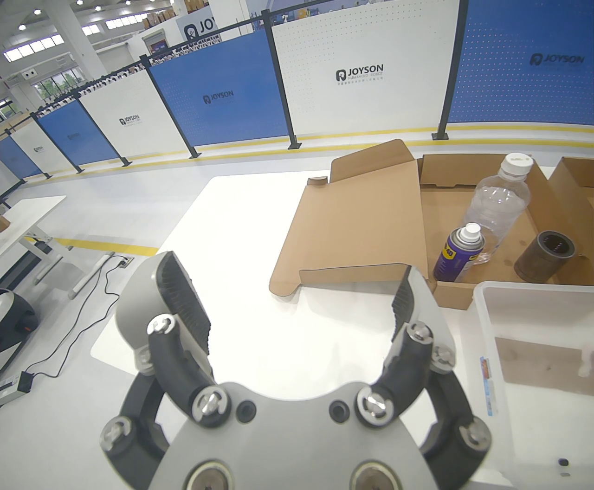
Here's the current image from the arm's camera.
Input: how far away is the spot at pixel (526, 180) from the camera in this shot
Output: Roughly 0.412 m
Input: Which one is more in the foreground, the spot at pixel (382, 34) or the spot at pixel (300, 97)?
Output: The spot at pixel (382, 34)
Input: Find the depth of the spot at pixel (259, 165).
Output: Roughly 2.404 m
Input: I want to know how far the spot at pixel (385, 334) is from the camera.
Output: Roughly 0.333 m
